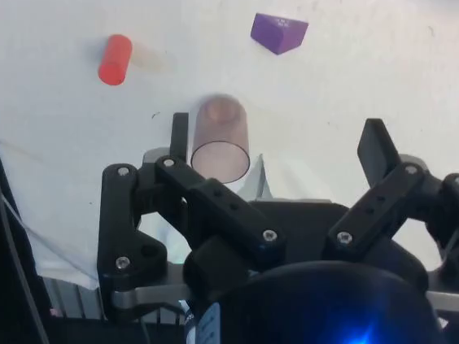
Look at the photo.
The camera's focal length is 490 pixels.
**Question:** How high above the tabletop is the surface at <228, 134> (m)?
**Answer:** Its height is 0.083 metres.

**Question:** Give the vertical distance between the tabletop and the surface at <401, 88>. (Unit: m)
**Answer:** Its height is 0.000 metres.

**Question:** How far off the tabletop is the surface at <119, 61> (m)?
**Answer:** Its height is 0.053 metres.

